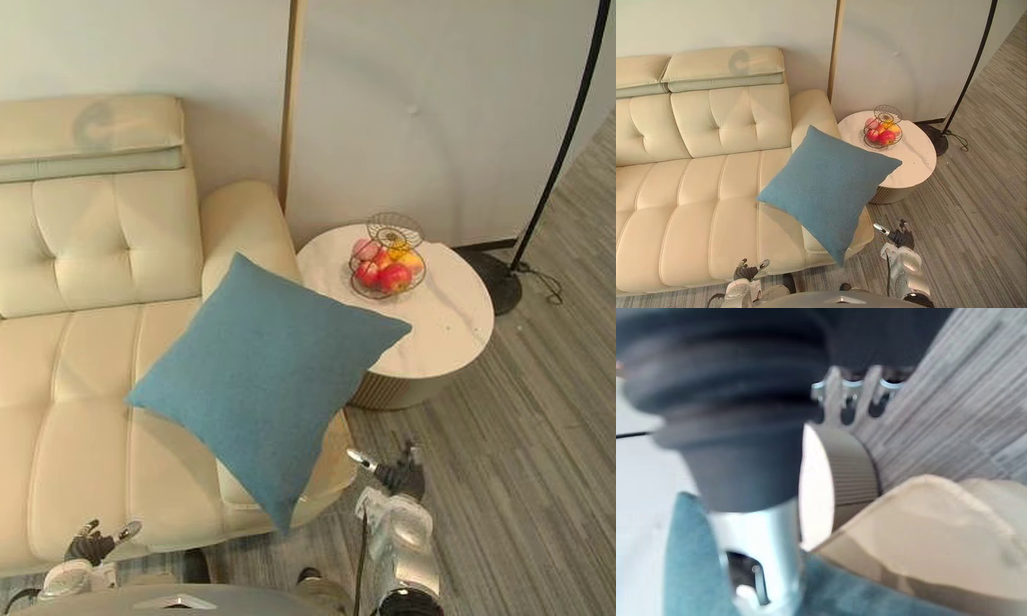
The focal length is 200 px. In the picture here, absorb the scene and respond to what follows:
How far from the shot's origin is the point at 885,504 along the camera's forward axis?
18.7 cm

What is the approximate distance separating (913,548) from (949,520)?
0.123 feet

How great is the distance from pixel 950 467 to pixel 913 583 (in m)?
0.54

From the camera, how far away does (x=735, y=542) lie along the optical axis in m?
0.07

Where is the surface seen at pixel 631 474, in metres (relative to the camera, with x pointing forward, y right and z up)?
(0.923, -0.943, -0.062)

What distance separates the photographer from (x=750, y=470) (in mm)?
61

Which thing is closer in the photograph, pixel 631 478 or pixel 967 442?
pixel 967 442

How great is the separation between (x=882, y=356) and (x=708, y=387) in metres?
0.07

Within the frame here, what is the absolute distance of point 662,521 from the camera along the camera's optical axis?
83.4 centimetres

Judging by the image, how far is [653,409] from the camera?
0.05m

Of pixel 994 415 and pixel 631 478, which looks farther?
pixel 631 478

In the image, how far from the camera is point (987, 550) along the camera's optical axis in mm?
134

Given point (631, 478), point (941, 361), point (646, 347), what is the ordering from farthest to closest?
point (631, 478) > point (941, 361) > point (646, 347)

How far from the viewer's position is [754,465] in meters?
0.06

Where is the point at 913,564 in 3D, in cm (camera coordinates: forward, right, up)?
(16.1, 7.6, -8.6)

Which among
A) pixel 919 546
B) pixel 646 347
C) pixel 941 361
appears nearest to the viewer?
pixel 646 347

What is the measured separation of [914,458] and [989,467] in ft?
0.66

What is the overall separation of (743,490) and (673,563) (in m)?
0.15

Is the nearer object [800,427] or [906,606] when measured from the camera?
[800,427]

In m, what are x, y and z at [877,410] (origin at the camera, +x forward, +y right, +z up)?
(0.180, 0.051, 0.047)

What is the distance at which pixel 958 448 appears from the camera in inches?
22.74

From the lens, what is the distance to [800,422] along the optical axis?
0.06 meters

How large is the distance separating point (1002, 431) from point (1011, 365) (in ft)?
0.53
